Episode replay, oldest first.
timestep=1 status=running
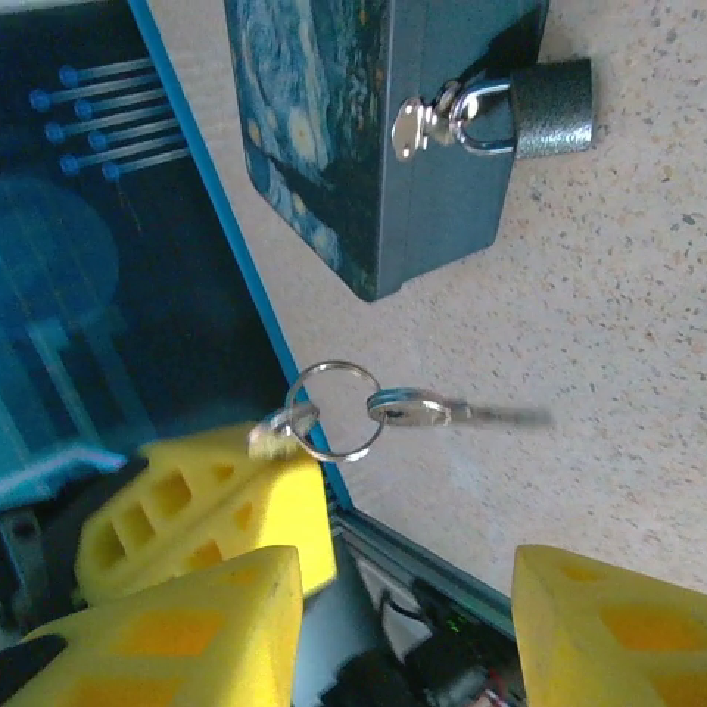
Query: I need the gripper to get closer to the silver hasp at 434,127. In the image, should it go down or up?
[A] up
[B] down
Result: A
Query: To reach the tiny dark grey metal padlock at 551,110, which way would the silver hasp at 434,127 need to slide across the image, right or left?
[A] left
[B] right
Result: B
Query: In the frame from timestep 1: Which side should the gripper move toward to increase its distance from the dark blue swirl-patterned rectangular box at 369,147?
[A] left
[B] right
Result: B
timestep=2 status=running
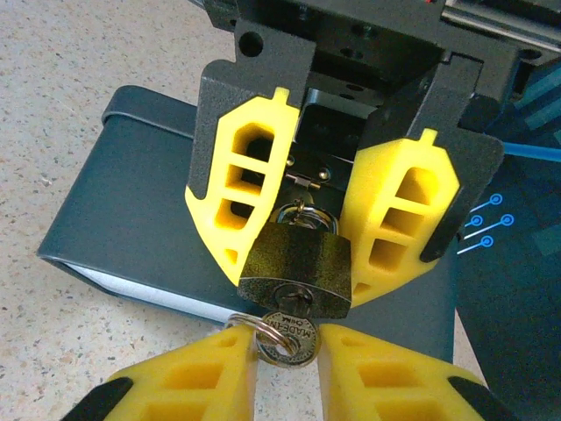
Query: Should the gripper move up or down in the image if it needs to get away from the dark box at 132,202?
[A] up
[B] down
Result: B
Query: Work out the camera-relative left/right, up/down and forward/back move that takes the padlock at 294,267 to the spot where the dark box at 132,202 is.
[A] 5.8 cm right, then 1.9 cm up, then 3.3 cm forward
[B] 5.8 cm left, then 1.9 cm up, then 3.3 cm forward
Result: B
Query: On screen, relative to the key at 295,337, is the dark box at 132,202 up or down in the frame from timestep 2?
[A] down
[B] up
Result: B
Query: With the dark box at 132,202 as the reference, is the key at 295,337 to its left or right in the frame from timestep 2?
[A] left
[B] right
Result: B
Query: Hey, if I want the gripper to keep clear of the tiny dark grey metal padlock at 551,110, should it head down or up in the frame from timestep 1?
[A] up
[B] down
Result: B
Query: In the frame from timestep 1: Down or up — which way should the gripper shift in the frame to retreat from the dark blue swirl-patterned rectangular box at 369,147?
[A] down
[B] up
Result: A
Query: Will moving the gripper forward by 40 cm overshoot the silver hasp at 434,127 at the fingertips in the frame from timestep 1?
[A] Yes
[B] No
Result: A
